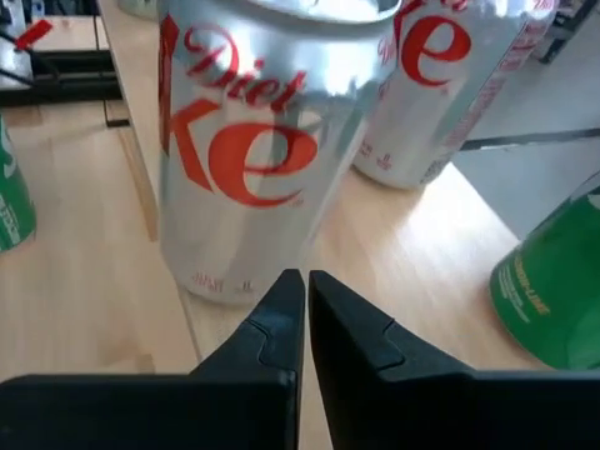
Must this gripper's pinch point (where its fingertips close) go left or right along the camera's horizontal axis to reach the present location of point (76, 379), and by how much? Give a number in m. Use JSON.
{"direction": "left", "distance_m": 0.023}

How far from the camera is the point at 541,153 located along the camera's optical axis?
2.31 m

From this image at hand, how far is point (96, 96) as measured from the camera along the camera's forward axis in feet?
1.43

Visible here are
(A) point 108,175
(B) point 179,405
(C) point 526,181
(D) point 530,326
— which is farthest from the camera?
(C) point 526,181

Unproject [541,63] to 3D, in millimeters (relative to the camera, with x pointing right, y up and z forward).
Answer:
(1815, 1218, 3129)

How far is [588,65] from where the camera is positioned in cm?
328.9

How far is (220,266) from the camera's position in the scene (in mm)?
141

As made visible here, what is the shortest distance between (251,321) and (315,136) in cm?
5.1

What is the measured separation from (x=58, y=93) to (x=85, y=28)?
0.480 ft

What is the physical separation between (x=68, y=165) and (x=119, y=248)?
0.11m

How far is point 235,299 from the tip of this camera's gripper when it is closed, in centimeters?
5.9

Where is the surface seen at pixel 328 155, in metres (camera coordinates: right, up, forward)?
(0.007, 0.019, 0.111)

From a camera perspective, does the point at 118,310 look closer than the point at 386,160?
No

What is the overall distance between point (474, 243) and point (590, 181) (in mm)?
76

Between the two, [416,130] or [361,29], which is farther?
[416,130]

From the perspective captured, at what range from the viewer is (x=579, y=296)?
0.16 metres

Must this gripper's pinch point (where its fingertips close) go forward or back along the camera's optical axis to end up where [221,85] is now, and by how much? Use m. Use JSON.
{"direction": "back", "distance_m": 0.018}

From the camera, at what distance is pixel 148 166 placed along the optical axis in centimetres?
20.9

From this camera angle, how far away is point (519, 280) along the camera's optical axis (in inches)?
7.30

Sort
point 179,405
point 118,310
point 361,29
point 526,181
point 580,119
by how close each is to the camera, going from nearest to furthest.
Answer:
point 179,405, point 361,29, point 118,310, point 526,181, point 580,119

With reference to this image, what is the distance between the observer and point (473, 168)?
2053 millimetres

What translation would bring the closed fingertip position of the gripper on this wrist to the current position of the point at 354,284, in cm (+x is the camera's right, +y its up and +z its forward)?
(2.2, -1.1, 8.5)

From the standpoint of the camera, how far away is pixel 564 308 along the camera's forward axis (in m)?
0.17

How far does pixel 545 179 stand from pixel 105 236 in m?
2.31

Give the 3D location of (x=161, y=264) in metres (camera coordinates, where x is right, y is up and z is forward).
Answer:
(-0.117, -0.033, 0.336)

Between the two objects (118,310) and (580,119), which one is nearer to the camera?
(118,310)

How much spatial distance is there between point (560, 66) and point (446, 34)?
3711mm
